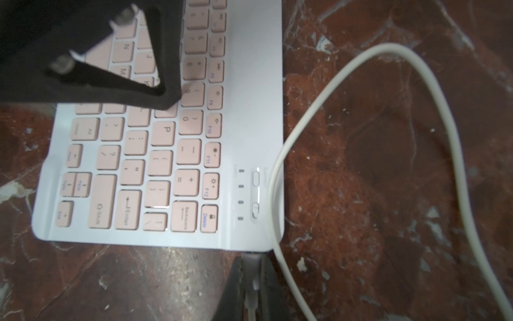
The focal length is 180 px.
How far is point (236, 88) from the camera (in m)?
0.11
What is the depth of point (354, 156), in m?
0.10
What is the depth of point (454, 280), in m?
0.09
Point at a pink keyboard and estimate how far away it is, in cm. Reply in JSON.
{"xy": [155, 184], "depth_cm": 10.5}
